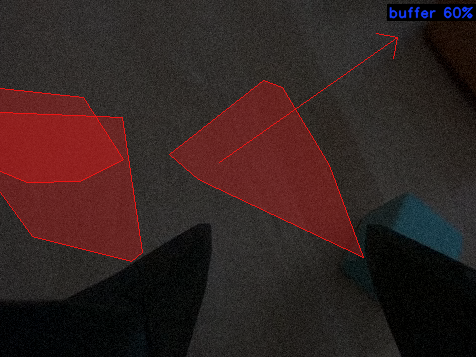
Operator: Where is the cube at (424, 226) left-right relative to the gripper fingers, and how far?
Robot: Laterally, the cube at (424, 226) lies away from the gripper tips by 5 centimetres to the right.
